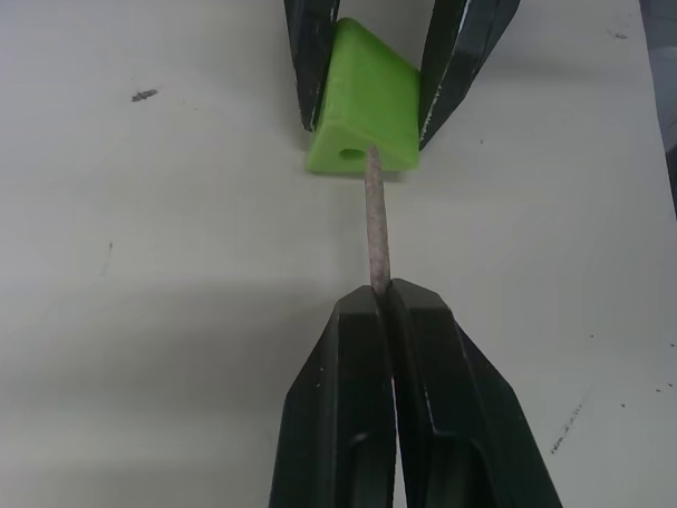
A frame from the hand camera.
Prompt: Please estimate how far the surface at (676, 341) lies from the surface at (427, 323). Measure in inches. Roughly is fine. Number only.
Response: 4

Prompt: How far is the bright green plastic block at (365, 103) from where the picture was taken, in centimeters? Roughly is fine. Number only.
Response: 11

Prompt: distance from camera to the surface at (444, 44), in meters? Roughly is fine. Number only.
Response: 0.11

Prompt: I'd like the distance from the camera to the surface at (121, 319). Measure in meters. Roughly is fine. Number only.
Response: 0.11

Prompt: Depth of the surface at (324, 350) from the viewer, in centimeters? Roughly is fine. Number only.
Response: 7

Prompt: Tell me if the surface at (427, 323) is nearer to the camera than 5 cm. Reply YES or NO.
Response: NO.

